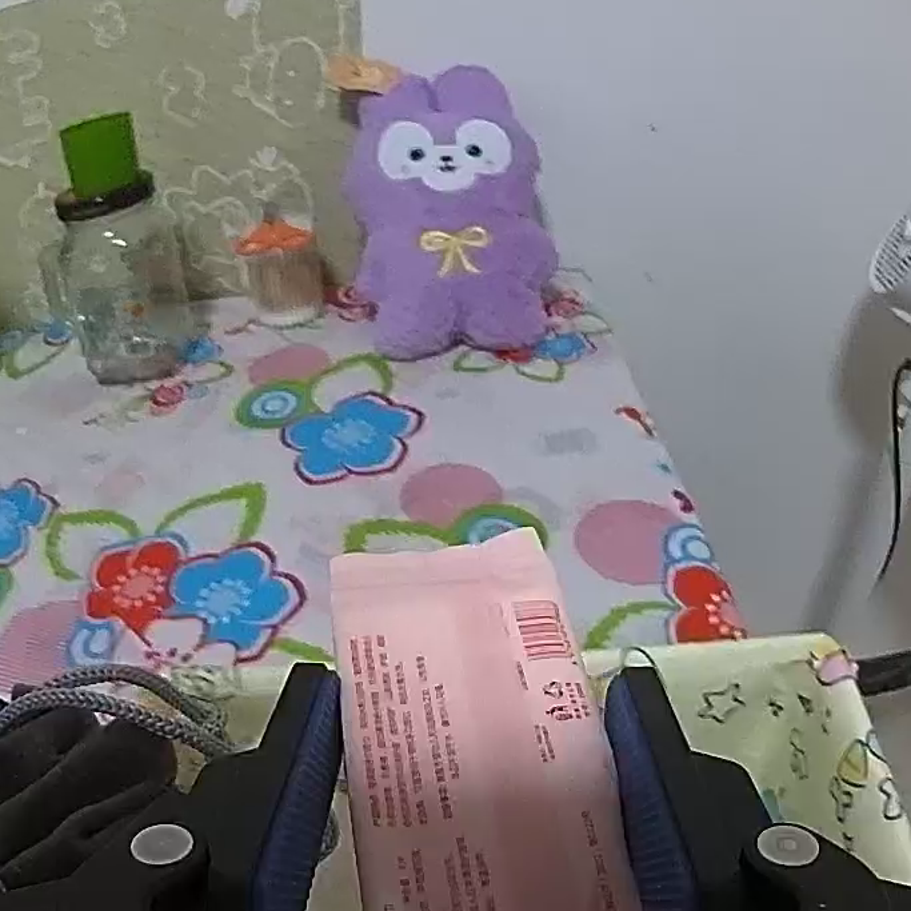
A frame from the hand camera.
**If a sonar at the camera pinged, whose echo would come back first, the purple plush rabbit or the pink packet at <498, 888>?
1. the pink packet
2. the purple plush rabbit**
1

**With one ping from a sonar on the camera, would it pick up the echo off the purple plush rabbit after the one off the pink packet at <498, 888>?
1. no
2. yes**
2

